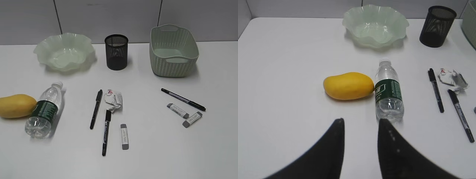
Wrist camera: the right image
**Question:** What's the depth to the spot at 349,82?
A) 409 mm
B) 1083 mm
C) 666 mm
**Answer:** A

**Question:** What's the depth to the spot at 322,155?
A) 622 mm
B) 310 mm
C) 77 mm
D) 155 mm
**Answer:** C

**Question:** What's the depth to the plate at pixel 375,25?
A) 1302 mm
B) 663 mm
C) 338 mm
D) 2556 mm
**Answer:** B

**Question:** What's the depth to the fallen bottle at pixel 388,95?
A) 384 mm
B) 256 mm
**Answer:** A

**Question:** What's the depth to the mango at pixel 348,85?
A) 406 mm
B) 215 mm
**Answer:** A

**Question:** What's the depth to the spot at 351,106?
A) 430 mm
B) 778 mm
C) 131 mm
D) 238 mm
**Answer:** A

